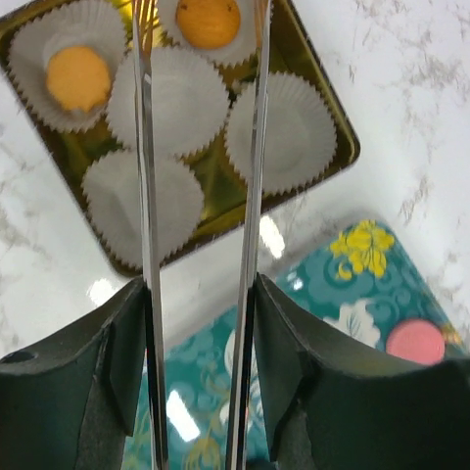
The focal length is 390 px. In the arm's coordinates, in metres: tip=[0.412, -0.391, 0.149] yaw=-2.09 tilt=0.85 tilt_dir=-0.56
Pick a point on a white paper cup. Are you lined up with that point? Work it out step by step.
White paper cup: at (90, 23)
Spot straight below the gripper: (192, 255)
Error right in the picture: about -0.065 m
Error up in the picture: about 0.152 m
Picture right, in the arm's axes = (cos(yaw), sin(yaw)) = (cos(-2.09), sin(-2.09)) = (-0.496, -0.868)
Picture up, in the arm's axes = (-sin(yaw), cos(yaw)) = (0.868, -0.496)
Move = error right * picture right + error up * picture up = -0.065 * (-0.496, -0.868) + 0.152 * (0.868, -0.496) = (0.164, -0.019) m
New position = tip + move = (0.412, -0.391) + (0.164, -0.019) = (0.576, -0.410) m
Distance to move = sqrt(0.164^2 + (-0.019)^2) = 0.165 m
Lined up (within 0.02 m)? 0.165 >= 0.02, so no
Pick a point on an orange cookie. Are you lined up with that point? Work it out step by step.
Orange cookie: at (76, 73)
Spot straight below the gripper: (192, 255)
Error right in the picture: about -0.075 m
Error up in the picture: about 0.122 m
Picture right, in the arm's axes = (cos(yaw), sin(yaw)) = (cos(-2.09), sin(-2.09)) = (-0.496, -0.868)
Picture up, in the arm's axes = (-sin(yaw), cos(yaw)) = (0.868, -0.496)
Move = error right * picture right + error up * picture up = -0.075 * (-0.496, -0.868) + 0.122 * (0.868, -0.496) = (0.143, 0.005) m
New position = tip + move = (0.412, -0.391) + (0.143, 0.005) = (0.555, -0.386) m
Distance to move = sqrt(0.143^2 + 0.005^2) = 0.143 m
Lined up (within 0.02 m)? 0.143 >= 0.02, so no
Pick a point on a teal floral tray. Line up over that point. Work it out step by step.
Teal floral tray: at (359, 283)
Spot straight below the gripper: (192, 255)
Error right in the picture: about 0.127 m
Error up in the picture: about -0.023 m
Picture right, in the arm's axes = (cos(yaw), sin(yaw)) = (cos(-2.09), sin(-2.09)) = (-0.496, -0.868)
Picture up, in the arm's axes = (-sin(yaw), cos(yaw)) = (0.868, -0.496)
Move = error right * picture right + error up * picture up = 0.127 * (-0.496, -0.868) + (-0.023) * (0.868, -0.496) = (-0.083, -0.099) m
New position = tip + move = (0.412, -0.391) + (-0.083, -0.099) = (0.329, -0.490) m
Distance to move = sqrt((-0.083)^2 + (-0.099)^2) = 0.129 m
Lined up already (within 0.02 m)? 0.129 >= 0.02, so no
